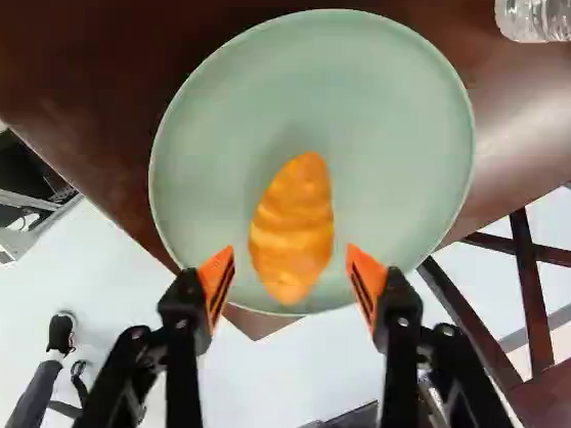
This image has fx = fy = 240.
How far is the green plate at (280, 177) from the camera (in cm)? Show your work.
Actual size ≈ 24.5 cm
Endpoints: (164, 242), (459, 77)
Apparent size = √((459 - 164)² + (242 - 77)²) = 338 px
Distance from the camera = focal length × actual size / apparent size = 240 × 24.5 / 338 = 17.4 cm
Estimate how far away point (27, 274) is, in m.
1.090
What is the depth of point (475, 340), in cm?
36.3
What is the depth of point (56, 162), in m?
0.166
